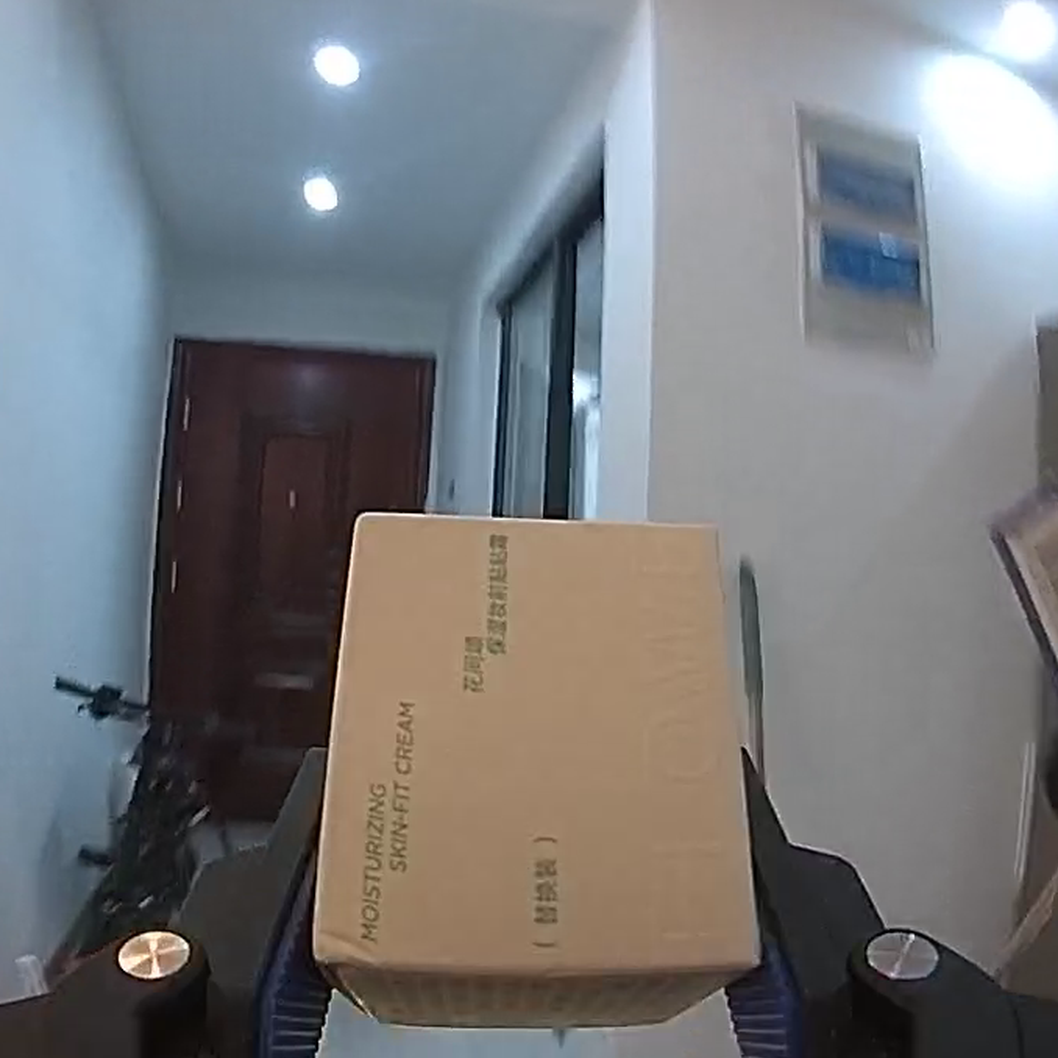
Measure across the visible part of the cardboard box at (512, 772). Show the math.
Physical size ≈ 4.0 cm
Opposite edges: (327, 766), (739, 781)
Size in the image = √((739 − 327)² + (781 − 766)²) = 412 px
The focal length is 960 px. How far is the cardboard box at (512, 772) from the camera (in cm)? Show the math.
Depth = focal length × physical size / size in the image = 960 × 4.0 / 412 = 9.3 cm
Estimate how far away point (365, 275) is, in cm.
397.3
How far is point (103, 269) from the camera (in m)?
2.569
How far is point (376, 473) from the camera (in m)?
4.240
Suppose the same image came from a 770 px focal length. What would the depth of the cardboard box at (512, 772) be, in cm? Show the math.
Depth = focal length × physical size / size in the image = 770 × 4.0 / 412 = 7.5 cm
